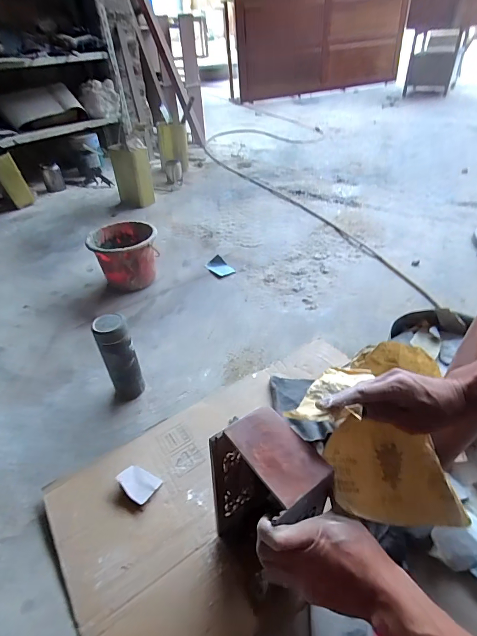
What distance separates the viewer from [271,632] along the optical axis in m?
0.509

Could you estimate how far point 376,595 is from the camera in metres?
0.332

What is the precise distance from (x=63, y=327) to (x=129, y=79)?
1715 millimetres

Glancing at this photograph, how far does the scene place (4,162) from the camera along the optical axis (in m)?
1.510

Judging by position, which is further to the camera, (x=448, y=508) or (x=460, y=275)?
(x=460, y=275)

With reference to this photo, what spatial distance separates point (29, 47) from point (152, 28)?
784 mm

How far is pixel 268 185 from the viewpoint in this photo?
1834 millimetres

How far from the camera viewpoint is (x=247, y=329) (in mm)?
994

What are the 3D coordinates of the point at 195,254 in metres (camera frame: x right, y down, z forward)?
(-0.158, -0.237, 1.316)

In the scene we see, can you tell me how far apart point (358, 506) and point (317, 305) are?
712 mm

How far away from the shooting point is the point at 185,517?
2.015ft

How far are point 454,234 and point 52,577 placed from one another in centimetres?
157.3

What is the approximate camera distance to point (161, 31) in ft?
6.952

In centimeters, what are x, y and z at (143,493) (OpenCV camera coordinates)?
(-16.8, 31.1, 63.0)

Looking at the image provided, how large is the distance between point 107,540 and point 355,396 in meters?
0.479

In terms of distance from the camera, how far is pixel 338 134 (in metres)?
2.429

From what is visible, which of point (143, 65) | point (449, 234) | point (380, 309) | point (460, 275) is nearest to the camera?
point (380, 309)

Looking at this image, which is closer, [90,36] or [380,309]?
[380,309]

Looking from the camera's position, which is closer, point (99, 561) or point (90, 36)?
point (99, 561)

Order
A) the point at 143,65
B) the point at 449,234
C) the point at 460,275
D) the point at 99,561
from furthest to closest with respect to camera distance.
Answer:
1. the point at 143,65
2. the point at 449,234
3. the point at 460,275
4. the point at 99,561

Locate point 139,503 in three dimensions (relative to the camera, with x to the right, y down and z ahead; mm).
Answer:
(-172, 323, 618)

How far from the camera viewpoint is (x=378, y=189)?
172.0cm

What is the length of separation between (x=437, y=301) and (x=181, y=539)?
3.014 ft
